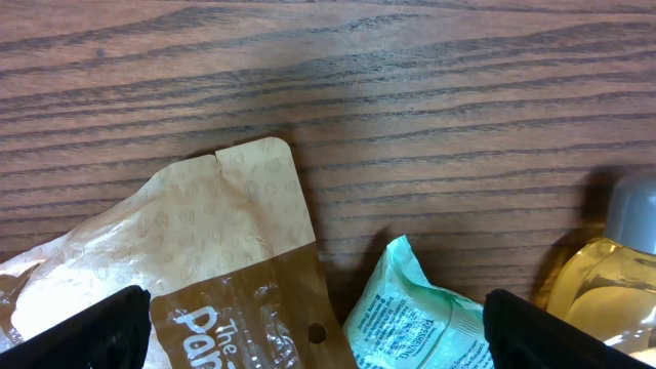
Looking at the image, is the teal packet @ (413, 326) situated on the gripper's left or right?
Right
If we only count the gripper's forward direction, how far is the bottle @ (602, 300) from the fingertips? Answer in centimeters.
2.3 cm
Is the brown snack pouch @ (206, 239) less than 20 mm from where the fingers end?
Nope
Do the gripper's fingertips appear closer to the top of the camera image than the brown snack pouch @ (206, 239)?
Nope
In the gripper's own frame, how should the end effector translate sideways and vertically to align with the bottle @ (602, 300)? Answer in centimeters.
Right: 10.4 cm, down: 2.0 cm
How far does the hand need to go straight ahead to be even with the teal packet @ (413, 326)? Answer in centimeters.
1.7 cm
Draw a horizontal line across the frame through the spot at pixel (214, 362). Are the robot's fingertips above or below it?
Above
